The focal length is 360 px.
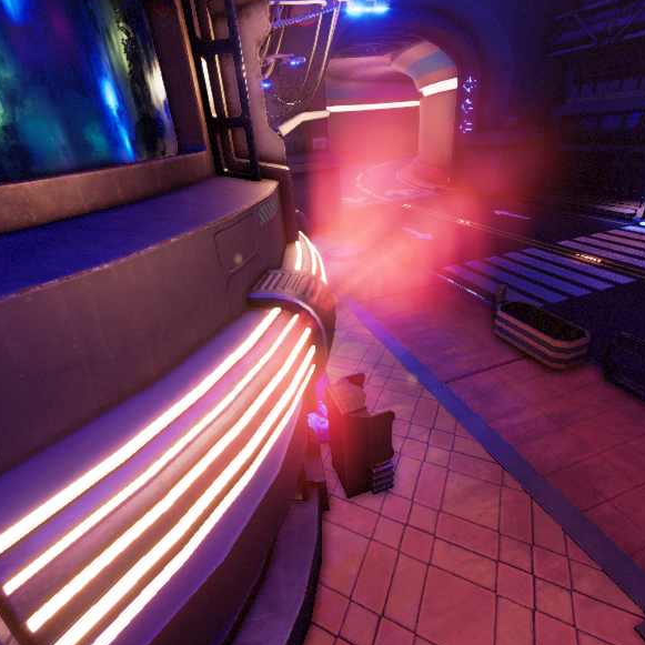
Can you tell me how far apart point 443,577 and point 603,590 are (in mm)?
2044

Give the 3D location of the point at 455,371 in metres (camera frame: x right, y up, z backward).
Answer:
(3.37, -1.22, -9.17)

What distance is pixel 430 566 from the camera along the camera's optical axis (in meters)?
5.34

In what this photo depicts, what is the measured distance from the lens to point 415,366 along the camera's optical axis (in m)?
9.41

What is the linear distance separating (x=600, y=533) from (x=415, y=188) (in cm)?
3258

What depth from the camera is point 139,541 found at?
1.34m

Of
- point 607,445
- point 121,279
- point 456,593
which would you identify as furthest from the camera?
point 607,445

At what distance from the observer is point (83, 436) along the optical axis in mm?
1555

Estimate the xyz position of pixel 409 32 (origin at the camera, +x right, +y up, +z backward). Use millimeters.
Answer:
(6054, 20347, -24395)

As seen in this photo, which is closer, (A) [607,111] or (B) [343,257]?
(B) [343,257]

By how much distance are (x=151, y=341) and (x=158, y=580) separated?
40.6 inches

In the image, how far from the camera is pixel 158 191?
233cm

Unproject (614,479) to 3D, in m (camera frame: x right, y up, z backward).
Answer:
(5.01, -2.67, -6.34)

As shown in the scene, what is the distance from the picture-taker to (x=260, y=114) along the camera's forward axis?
12.1 feet

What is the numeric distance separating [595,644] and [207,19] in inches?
310

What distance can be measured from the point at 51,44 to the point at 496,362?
9.93 m

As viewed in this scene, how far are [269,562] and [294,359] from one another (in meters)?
3.89

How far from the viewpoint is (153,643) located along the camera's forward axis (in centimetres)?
234

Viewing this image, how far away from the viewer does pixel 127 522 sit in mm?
1314

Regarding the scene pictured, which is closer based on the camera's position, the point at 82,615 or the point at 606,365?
the point at 82,615

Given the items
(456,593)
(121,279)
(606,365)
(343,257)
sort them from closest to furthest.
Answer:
(121,279)
(456,593)
(606,365)
(343,257)

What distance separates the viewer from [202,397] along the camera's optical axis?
68.3 inches
